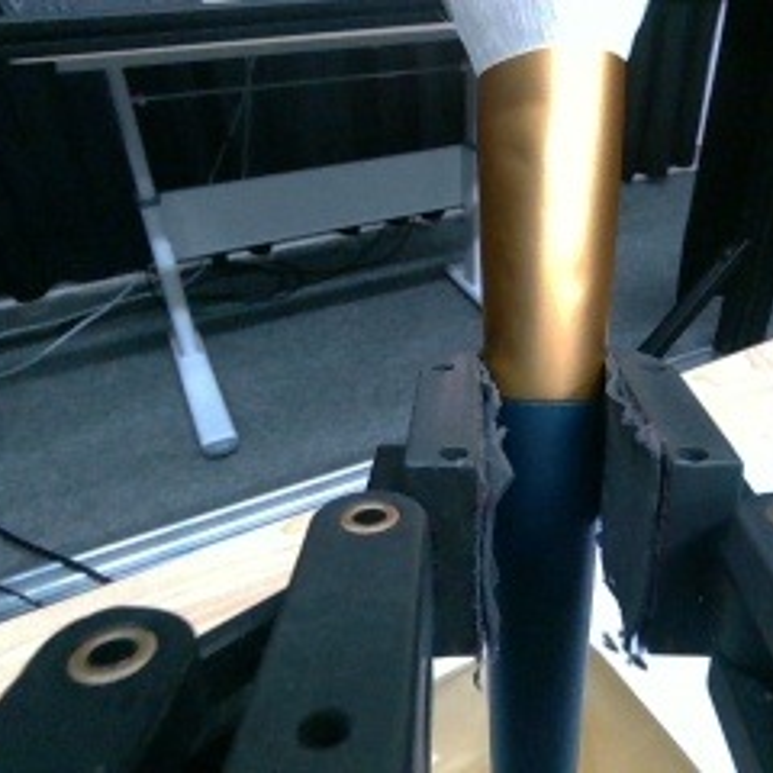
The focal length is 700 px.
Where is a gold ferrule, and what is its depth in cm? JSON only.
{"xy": [549, 95], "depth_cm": 8.4}
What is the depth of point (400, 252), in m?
2.112
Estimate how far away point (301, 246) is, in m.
2.142
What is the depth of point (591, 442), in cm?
9.7
